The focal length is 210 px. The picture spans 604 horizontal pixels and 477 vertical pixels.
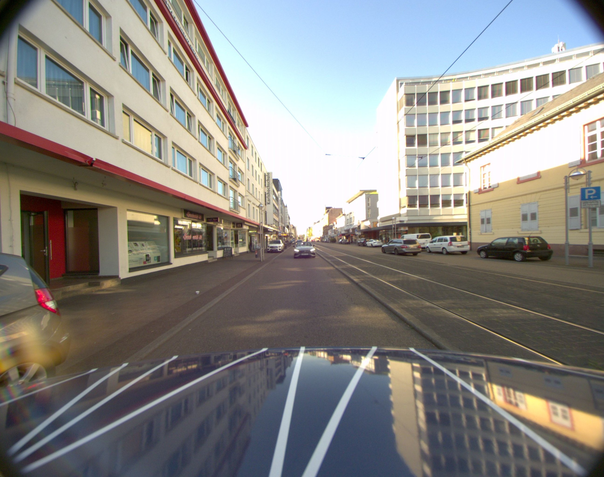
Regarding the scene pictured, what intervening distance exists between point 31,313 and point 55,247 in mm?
8027

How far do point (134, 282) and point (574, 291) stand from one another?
1430cm

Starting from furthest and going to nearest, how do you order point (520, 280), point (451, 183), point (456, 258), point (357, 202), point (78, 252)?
point (357, 202) → point (451, 183) → point (456, 258) → point (78, 252) → point (520, 280)

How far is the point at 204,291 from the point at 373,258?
1224 centimetres

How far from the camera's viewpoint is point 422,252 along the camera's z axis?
16668 mm

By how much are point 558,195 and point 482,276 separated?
1148 cm

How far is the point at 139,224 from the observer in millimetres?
10598

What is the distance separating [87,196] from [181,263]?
18.6ft

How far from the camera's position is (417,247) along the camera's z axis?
16746 mm

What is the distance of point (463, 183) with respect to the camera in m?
32.7

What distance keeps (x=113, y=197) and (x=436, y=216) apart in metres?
37.7

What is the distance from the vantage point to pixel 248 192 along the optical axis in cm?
2726

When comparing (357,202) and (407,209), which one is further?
(357,202)

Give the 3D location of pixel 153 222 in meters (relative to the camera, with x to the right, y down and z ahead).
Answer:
(-7.46, -0.91, 10.61)

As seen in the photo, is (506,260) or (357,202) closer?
(506,260)

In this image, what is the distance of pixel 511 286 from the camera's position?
21.7 feet

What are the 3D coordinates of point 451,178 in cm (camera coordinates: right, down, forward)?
(2295, -965, 3290)

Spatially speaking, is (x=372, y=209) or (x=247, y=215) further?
(x=372, y=209)

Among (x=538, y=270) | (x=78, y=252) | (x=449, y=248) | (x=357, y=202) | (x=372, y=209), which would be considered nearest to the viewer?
(x=78, y=252)

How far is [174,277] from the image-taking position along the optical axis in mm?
9848

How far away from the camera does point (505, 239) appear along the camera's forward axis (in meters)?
17.3

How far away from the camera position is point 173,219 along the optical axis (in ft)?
35.8

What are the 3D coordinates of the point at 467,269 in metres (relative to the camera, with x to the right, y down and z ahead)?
(7.71, 1.35, 9.96)
